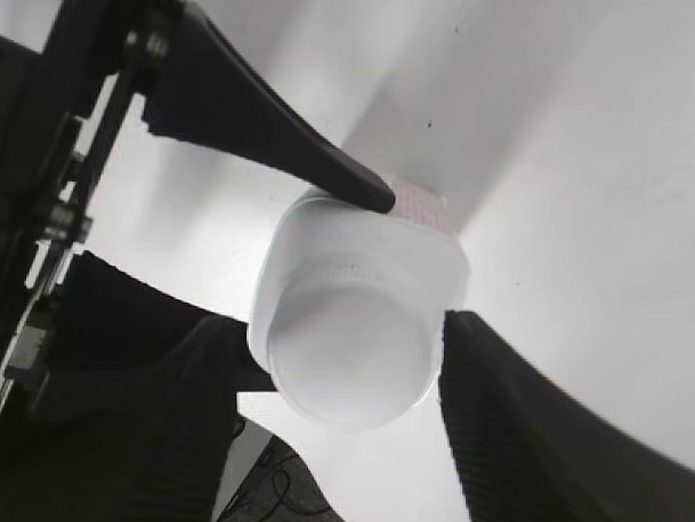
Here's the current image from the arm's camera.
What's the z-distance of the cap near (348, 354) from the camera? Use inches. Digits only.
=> 5.2
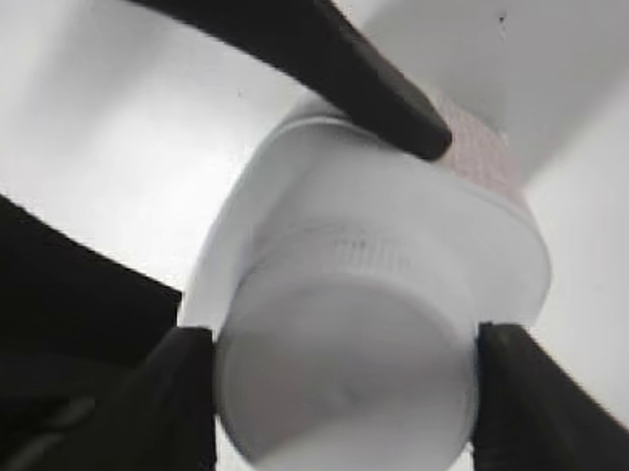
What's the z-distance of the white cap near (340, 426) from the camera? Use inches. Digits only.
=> 4.5
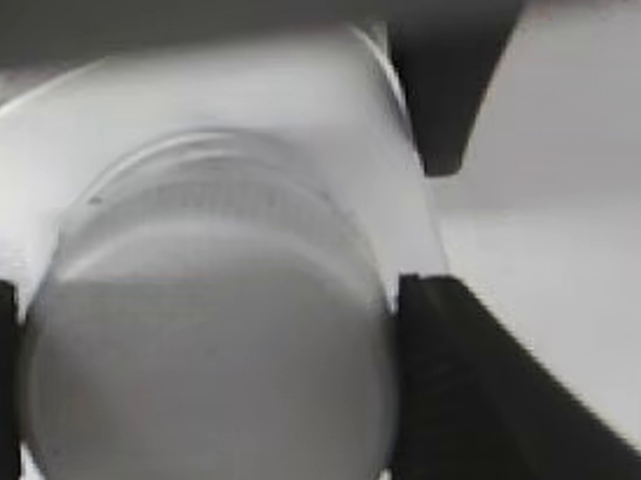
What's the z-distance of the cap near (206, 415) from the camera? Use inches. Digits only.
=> 4.6
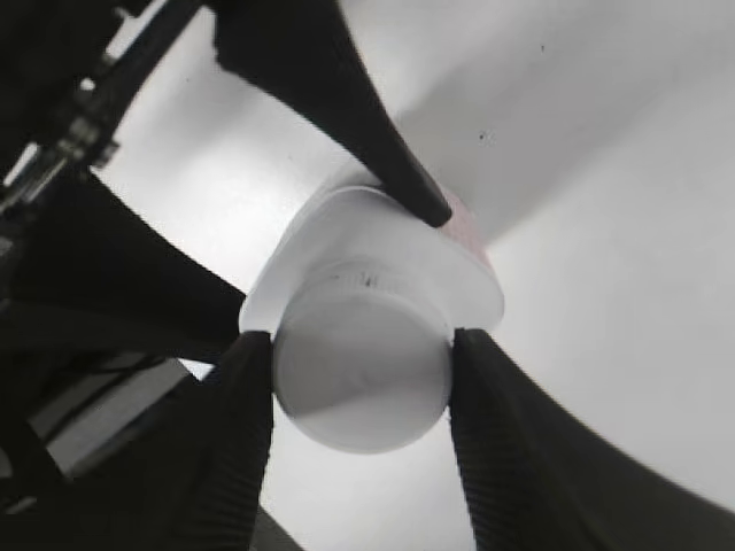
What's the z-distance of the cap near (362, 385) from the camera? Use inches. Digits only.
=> 4.6
